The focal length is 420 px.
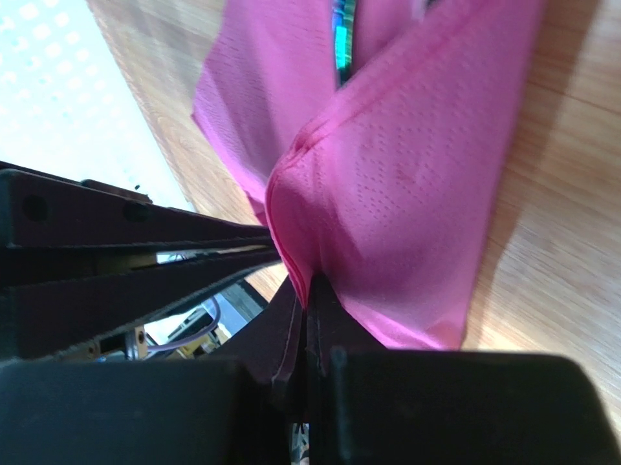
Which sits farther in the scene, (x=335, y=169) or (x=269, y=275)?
(x=269, y=275)

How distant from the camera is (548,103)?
0.248 ft

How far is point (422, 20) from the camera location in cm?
8.1

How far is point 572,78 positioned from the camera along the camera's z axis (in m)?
0.07

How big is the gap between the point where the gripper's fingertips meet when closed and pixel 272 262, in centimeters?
2.9

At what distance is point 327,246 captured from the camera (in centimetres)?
13.1

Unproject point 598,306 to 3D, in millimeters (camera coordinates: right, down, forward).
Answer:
(66, 17, 95)

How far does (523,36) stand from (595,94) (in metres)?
0.01

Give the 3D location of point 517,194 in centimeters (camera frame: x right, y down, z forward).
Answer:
(4.6, -0.9, 9.4)

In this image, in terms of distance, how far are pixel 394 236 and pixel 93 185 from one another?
119 mm

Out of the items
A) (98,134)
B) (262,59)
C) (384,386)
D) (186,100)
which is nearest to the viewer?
(384,386)

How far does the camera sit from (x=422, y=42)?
83 millimetres

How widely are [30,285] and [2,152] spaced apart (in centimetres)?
15.6

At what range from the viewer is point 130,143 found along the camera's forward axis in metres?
0.30

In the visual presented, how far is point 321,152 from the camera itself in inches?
4.47

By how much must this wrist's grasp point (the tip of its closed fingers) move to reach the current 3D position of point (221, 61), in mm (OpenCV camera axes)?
(-32, -82, 8)

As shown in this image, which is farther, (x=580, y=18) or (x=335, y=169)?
(x=335, y=169)

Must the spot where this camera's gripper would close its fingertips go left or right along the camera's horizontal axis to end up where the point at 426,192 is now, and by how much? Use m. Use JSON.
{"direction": "right", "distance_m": 0.031}

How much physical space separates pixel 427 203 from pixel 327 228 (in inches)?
1.28

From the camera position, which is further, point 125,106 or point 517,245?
point 125,106

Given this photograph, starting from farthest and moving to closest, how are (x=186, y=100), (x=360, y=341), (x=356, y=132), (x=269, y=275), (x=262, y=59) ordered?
(x=269, y=275) → (x=186, y=100) → (x=262, y=59) → (x=356, y=132) → (x=360, y=341)

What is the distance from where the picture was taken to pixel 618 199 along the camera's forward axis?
0.08 meters

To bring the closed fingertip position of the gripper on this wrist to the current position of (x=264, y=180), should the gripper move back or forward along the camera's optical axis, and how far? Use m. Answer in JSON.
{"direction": "forward", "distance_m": 0.043}

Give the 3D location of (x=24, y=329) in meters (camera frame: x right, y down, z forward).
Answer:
(-0.075, 0.026, 0.108)

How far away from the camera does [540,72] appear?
73 millimetres

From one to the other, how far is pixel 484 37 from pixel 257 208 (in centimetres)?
16.3
